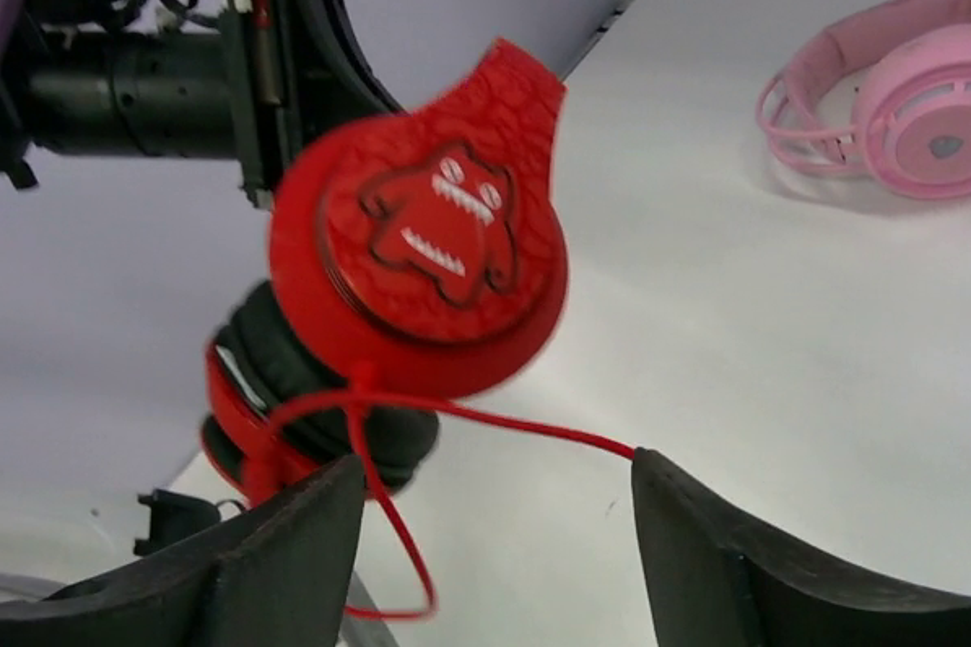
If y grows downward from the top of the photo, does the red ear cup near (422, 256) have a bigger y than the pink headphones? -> Yes.
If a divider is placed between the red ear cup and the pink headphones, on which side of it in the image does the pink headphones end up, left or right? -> Right.
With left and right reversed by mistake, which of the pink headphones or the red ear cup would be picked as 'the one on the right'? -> The red ear cup.
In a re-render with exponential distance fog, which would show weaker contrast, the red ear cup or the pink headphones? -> The pink headphones.
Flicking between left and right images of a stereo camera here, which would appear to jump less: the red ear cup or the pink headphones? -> The pink headphones.
